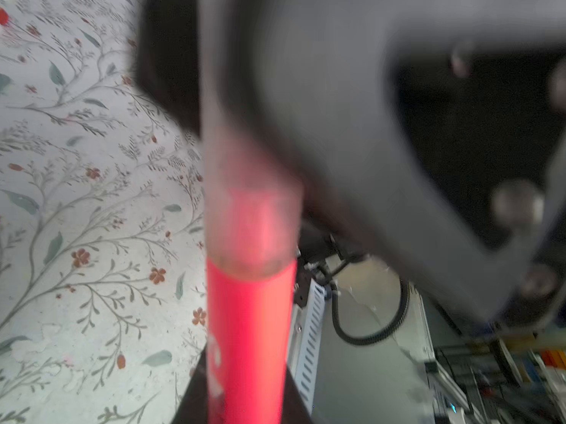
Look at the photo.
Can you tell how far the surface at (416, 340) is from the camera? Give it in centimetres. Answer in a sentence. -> The surface at (416, 340) appears at a camera distance of 72.3 cm.
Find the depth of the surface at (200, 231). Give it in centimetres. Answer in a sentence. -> From where the picture was taken, the surface at (200, 231) is about 32.5 cm away.
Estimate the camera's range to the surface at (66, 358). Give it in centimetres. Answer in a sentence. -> Looking through the camera, the surface at (66, 358) is about 17.5 cm away.
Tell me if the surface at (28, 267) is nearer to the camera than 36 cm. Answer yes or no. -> yes
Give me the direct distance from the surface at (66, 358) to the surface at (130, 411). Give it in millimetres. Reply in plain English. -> Straight-line distance, the surface at (66, 358) to the surface at (130, 411): 66 mm.
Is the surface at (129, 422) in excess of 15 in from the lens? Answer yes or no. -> no
